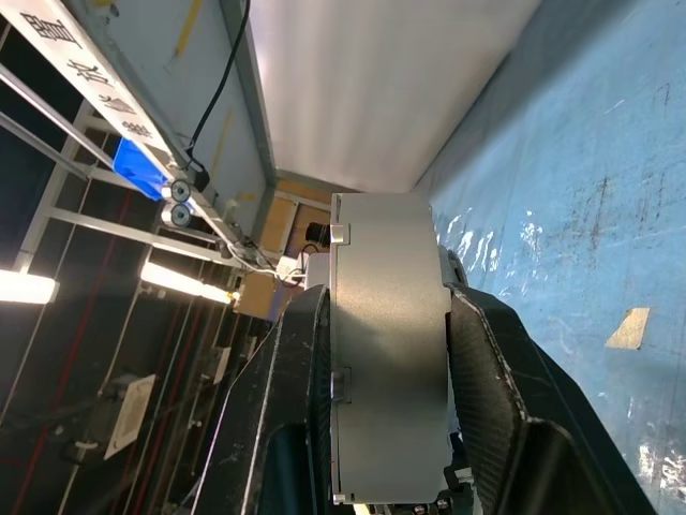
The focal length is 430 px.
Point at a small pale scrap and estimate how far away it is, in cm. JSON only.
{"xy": [627, 337], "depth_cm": 24.9}
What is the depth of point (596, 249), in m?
0.307
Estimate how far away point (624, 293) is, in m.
0.265
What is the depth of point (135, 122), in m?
0.435
